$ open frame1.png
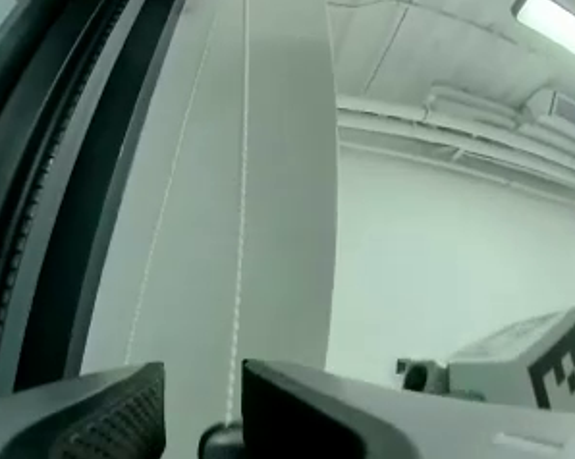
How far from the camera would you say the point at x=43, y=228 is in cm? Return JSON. {"estimate_cm": 19.1}
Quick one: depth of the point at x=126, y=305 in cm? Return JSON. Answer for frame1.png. {"estimate_cm": 24.3}
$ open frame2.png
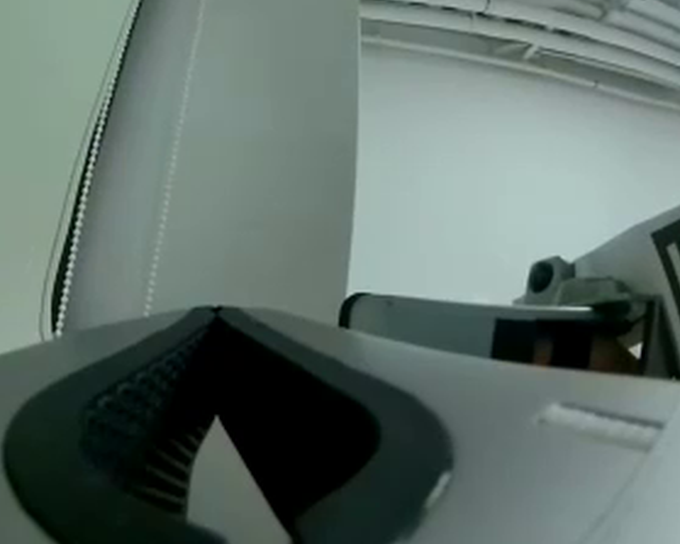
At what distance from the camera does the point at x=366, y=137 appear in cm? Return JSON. {"estimate_cm": 204.0}
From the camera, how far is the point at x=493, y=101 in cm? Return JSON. {"estimate_cm": 224.5}
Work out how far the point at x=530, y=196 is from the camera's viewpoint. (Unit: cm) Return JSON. {"estimate_cm": 231.1}
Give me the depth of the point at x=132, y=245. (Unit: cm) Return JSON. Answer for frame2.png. {"estimate_cm": 27.0}
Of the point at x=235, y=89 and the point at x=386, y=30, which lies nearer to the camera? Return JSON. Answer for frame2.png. {"estimate": "point at x=235, y=89"}
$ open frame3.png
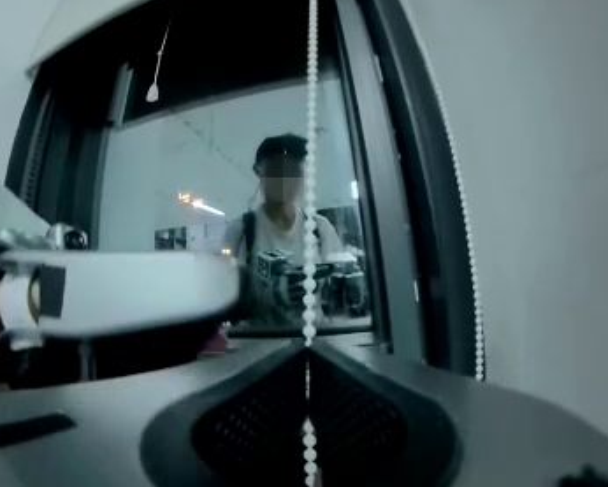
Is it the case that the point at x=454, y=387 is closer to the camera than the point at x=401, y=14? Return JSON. {"estimate": true}
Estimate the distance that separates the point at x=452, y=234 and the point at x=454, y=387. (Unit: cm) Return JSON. {"estimate_cm": 18.7}
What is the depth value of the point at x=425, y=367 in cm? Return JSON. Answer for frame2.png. {"estimate_cm": 8.4}
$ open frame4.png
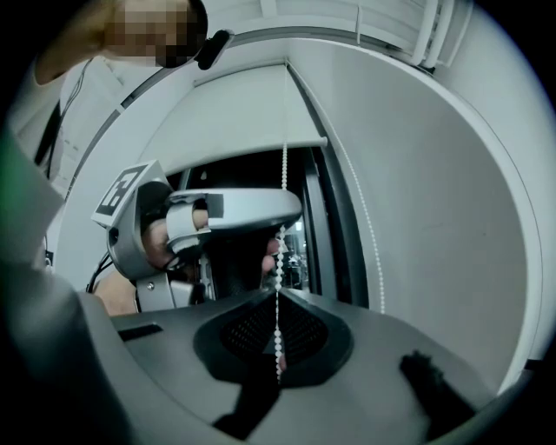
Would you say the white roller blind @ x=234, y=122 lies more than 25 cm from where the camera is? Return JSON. {"estimate": true}
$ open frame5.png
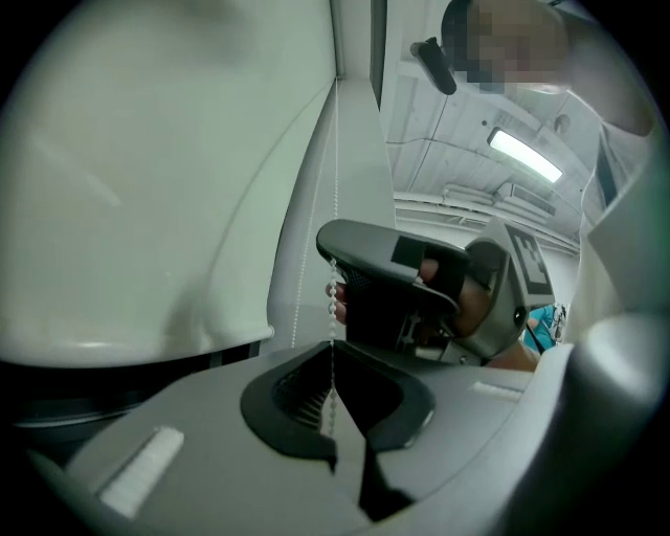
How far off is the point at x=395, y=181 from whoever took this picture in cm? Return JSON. {"estimate_cm": 189.5}
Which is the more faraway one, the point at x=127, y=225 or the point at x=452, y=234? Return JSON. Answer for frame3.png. {"estimate": "point at x=127, y=225"}
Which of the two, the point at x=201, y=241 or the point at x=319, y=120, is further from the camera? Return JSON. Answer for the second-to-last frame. {"estimate": "point at x=319, y=120"}
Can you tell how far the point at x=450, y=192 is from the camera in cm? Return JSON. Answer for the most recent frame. {"estimate_cm": 160.6}
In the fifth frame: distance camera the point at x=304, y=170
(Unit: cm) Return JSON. {"estimate_cm": 36.2}
